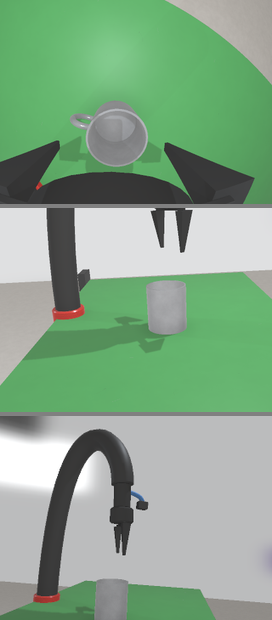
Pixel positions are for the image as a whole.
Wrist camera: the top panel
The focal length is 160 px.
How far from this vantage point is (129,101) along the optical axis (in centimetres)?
32.3

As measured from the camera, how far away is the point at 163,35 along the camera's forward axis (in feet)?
1.043

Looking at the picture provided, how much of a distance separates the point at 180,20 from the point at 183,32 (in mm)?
32

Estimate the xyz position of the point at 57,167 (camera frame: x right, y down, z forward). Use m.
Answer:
(-0.180, 0.158, 0.316)

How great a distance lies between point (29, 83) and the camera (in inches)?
11.19

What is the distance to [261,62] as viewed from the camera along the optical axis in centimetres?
142.8

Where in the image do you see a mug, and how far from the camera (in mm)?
(114, 133), 322 mm

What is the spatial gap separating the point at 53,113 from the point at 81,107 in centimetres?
6.4

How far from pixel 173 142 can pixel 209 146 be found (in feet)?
0.365

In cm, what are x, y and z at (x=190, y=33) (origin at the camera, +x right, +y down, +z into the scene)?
(13.0, -15.5, 32.7)

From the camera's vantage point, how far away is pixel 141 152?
9.05 inches

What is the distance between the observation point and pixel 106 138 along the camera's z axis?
1.053 ft

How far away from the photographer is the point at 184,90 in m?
0.339

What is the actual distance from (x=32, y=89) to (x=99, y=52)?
0.169 m

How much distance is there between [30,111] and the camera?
11.48 inches
